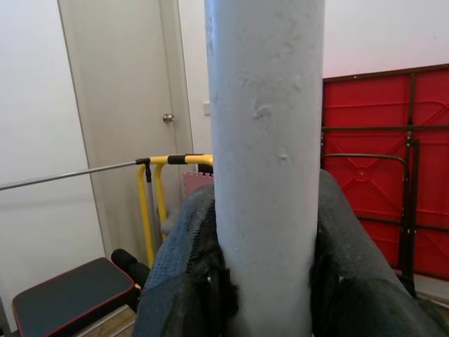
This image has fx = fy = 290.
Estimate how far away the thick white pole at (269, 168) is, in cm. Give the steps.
Physical size ≈ 2.2 cm
Opposite edges: (214, 168), (318, 168)
Apparent size = 318 - 214 = 104 px
Depth = focal length · physical size / apparent size = 290 · 2.2 / 104 = 6.1 cm
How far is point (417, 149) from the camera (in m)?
1.051
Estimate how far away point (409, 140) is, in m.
1.063
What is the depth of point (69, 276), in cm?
91.5
